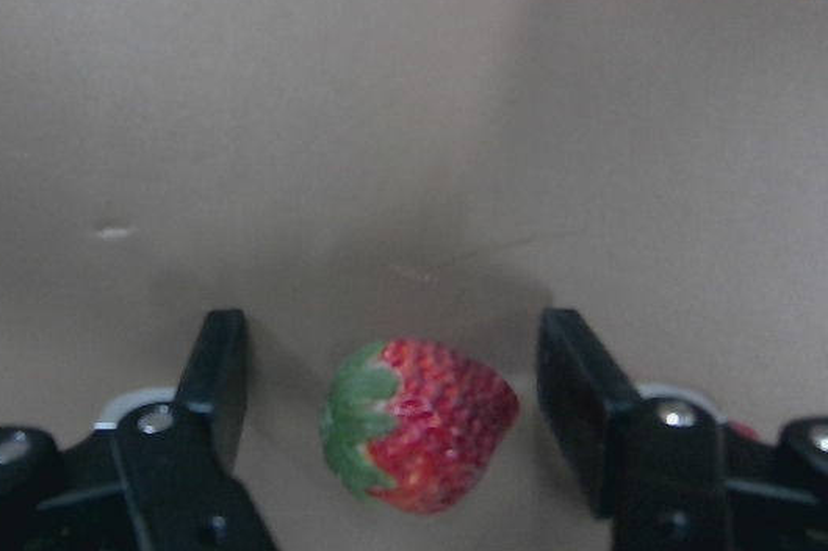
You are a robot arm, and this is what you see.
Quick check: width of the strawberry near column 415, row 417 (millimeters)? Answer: 31 mm
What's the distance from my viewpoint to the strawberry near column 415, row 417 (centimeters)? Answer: 12.7 cm
